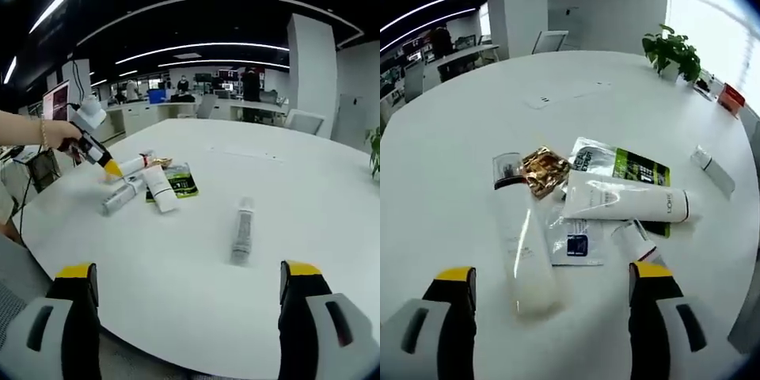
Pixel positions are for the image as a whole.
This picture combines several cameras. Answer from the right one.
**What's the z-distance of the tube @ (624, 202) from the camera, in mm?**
178mm

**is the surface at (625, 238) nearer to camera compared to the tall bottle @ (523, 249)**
no

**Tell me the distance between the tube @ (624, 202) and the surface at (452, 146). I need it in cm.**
29cm

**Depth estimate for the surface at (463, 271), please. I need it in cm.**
8cm

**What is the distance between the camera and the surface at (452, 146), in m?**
0.24m

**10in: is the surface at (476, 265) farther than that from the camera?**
no

